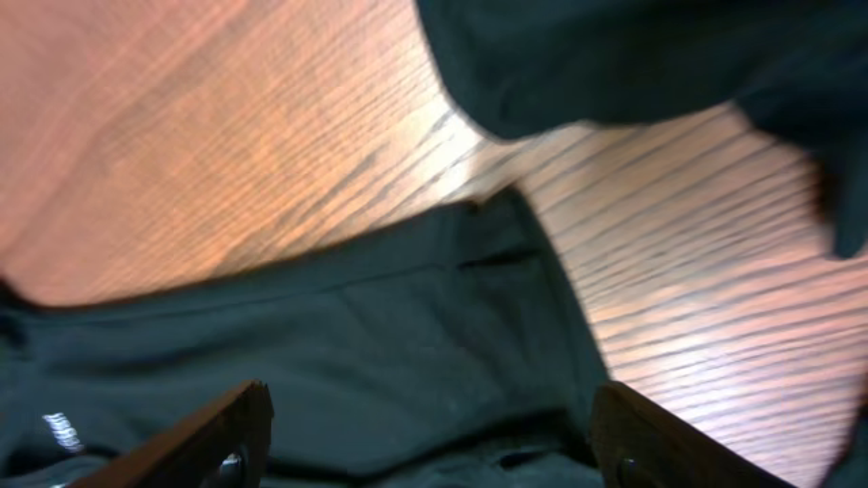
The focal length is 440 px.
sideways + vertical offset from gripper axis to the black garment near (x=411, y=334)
1 cm to the left, then 8 cm down
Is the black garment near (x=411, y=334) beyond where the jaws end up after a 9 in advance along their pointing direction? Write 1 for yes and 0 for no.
0
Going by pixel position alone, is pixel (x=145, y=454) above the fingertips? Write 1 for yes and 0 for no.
0
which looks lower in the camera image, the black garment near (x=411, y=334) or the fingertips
the fingertips
